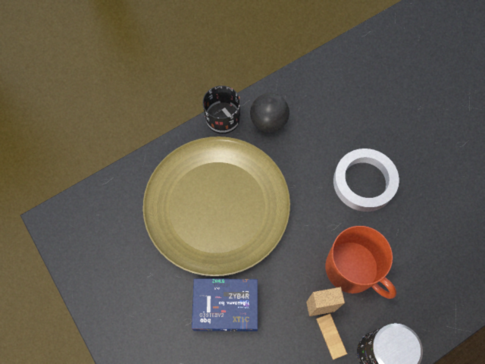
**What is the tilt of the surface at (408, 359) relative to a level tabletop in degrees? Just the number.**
0

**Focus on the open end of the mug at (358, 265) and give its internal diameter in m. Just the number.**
0.09

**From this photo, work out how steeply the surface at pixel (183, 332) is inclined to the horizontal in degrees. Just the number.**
0

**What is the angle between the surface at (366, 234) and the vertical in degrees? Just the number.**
1

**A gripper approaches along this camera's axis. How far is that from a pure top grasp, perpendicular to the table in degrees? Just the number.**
21

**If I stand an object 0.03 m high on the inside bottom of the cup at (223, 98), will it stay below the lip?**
Yes.

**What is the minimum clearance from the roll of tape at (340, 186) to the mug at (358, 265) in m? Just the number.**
0.06

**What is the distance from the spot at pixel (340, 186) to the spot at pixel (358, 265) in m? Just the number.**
0.13

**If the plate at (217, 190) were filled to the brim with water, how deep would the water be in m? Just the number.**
0.02

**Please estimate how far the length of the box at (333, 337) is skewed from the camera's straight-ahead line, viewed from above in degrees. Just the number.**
19

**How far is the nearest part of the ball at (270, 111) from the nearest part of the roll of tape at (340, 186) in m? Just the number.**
0.12

